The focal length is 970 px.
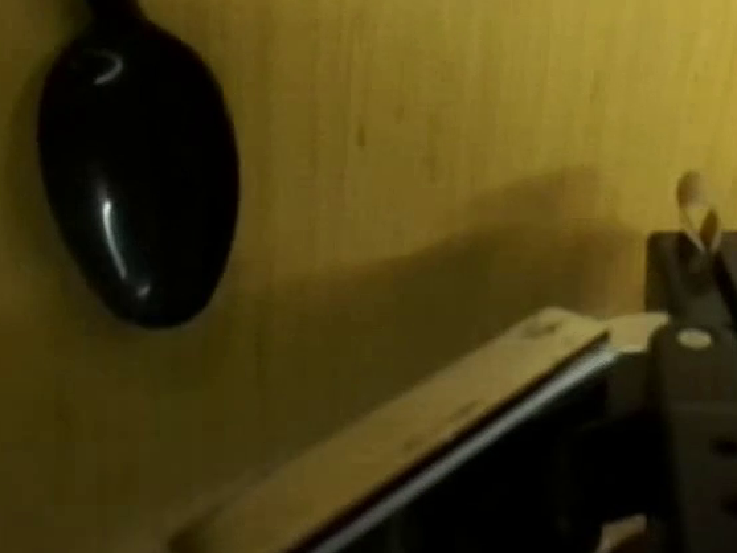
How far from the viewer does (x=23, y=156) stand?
20.1cm

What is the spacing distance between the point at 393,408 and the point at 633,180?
0.10m

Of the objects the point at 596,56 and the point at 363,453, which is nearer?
the point at 363,453

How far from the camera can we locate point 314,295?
211mm

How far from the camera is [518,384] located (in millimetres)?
112

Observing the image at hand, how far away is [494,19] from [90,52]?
0.237ft

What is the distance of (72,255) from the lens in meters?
0.19

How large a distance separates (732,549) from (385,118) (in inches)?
5.06

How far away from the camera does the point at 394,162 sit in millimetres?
196

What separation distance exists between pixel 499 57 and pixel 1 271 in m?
0.11

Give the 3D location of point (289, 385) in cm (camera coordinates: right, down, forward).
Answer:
(-1.7, 2.4, 22.3)

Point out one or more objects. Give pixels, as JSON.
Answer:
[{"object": "tan rubber band", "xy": [695, 209]}]

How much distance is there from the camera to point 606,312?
0.21 m

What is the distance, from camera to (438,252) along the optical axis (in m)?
0.20

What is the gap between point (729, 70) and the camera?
18.1 centimetres

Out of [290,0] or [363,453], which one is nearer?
[363,453]

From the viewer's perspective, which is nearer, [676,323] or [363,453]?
[363,453]

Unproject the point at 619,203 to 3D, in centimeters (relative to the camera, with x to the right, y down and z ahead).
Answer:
(5.2, -1.5, 19.6)
